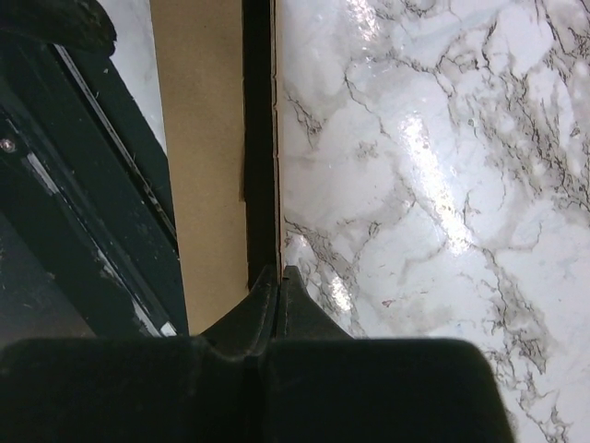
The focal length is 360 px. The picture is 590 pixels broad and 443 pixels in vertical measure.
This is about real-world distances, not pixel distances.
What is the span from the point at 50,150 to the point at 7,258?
11.9 cm

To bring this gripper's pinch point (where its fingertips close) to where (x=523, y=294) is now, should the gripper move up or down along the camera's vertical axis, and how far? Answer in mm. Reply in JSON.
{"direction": "down", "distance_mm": 38}

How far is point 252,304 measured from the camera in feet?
0.33

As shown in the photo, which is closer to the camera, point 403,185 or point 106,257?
point 403,185

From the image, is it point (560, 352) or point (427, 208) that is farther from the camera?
point (560, 352)

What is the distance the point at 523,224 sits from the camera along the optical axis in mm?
271

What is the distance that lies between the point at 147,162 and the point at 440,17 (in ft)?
0.77

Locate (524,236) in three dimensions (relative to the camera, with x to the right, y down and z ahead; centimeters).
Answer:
(17.3, 1.0, 27.4)

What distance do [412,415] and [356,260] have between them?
26.9 cm

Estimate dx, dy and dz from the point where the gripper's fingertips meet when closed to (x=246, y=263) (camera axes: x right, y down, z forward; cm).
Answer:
(-1.5, -0.3, -0.1)

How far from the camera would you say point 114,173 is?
29.3 centimetres

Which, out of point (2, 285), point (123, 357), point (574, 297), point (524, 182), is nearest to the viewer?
point (123, 357)

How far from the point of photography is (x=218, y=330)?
3.21 inches

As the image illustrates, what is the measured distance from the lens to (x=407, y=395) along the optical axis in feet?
0.10

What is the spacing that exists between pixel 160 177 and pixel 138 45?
3.80 inches

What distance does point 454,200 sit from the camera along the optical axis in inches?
10.63

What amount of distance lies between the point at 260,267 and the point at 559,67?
0.772 ft

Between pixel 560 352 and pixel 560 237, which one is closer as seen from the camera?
pixel 560 237

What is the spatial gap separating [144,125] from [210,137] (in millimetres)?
178

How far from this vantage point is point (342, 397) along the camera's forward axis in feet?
0.10

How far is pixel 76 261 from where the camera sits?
1.053ft

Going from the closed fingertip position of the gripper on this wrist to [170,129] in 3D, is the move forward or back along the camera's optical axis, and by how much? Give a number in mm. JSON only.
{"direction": "back", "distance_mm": 21}

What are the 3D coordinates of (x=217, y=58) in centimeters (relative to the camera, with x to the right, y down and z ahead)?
(-2.6, -5.3, 11.6)

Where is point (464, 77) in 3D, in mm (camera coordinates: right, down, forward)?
(112, -97, 241)

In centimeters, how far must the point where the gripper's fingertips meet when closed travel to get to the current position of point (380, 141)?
15.2

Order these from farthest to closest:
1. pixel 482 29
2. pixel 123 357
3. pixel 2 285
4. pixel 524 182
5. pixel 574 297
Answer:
pixel 2 285, pixel 574 297, pixel 524 182, pixel 482 29, pixel 123 357

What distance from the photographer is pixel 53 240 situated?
31.6 cm
